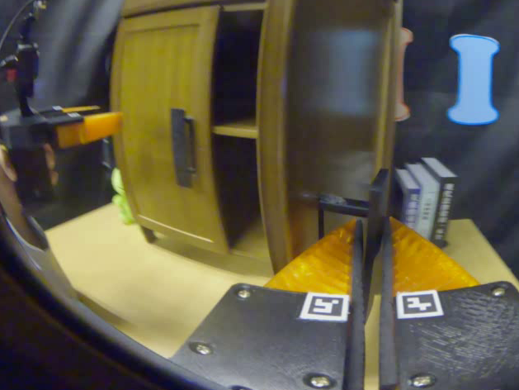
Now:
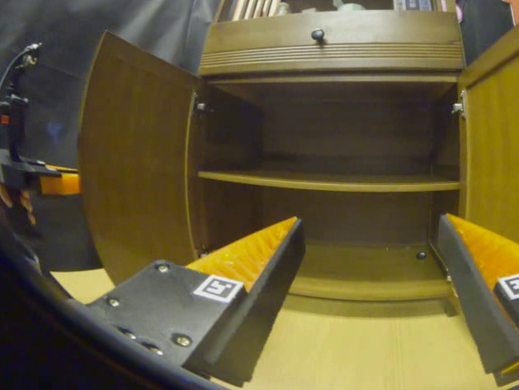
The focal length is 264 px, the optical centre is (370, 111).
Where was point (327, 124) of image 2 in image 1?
hidden
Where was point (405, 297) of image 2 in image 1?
hidden
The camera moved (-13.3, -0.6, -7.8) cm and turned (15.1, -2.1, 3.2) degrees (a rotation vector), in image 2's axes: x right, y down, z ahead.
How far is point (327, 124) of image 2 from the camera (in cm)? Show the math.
In image 1: hidden, so can't triangulate
Depth by eye ~ 79.4 cm
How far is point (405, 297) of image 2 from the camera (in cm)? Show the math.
In image 1: hidden, so can't triangulate
Depth by eye ~ 41.8 cm
